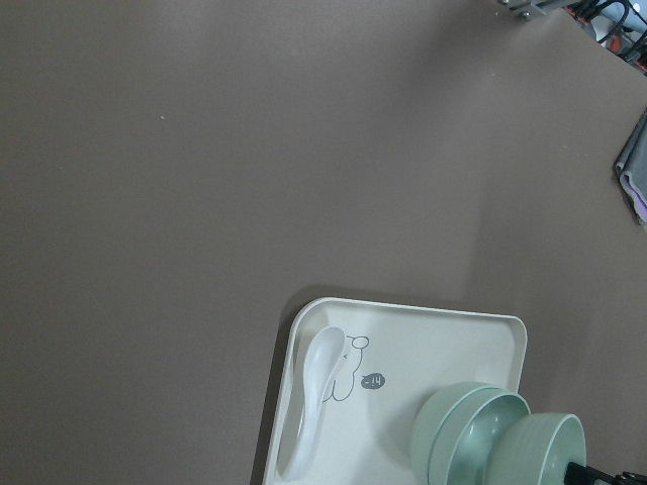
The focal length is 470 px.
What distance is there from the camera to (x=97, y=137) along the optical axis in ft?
1.049

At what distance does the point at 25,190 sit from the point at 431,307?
1.206 ft

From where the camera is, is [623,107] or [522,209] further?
[623,107]

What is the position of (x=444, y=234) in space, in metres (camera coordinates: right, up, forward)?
(0.123, 0.011, 0.483)

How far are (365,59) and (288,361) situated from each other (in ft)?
0.890

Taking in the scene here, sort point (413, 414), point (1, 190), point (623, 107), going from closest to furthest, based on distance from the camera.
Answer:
1. point (1, 190)
2. point (413, 414)
3. point (623, 107)

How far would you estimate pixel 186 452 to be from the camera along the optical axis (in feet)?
1.225

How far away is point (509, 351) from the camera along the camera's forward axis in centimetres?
55.0

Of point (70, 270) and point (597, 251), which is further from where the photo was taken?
point (597, 251)

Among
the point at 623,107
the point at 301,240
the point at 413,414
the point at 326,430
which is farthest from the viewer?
the point at 623,107

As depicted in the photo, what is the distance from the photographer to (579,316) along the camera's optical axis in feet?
2.017

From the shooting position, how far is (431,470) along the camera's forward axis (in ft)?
1.399

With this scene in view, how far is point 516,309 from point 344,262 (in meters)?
0.248

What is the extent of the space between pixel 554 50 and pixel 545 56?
18 millimetres

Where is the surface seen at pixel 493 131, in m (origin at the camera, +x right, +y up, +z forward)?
(0.181, 0.121, 0.501)

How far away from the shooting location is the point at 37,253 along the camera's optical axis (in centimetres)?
30.9

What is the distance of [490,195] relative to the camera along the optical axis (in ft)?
1.671

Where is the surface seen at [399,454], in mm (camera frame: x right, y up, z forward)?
(78, -215, 484)

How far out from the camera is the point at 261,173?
14.92 inches

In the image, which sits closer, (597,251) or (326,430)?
(326,430)

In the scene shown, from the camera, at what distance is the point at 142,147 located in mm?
334

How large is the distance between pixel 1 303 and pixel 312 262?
22.7 centimetres

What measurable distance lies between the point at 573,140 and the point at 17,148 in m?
0.569
